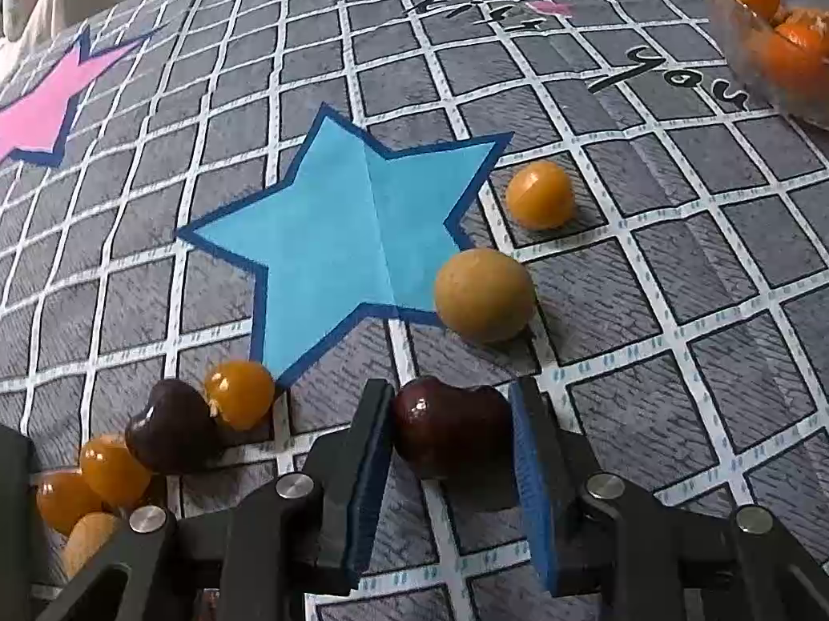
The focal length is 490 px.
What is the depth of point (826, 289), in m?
0.139
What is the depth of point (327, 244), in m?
0.167
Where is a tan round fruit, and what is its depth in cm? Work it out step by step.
Location: (484, 298)
Edge pixels: (440, 270), (528, 320)
Apparent size = √((528 - 440)² + (320 - 270)²) = 101 px
Real size ≈ 2.7 cm
Depth = focal length · real size / apparent size = 490 · 2.7 / 101 = 13.1 cm
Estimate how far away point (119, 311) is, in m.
0.158
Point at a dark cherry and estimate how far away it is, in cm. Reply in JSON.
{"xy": [448, 432], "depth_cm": 10.8}
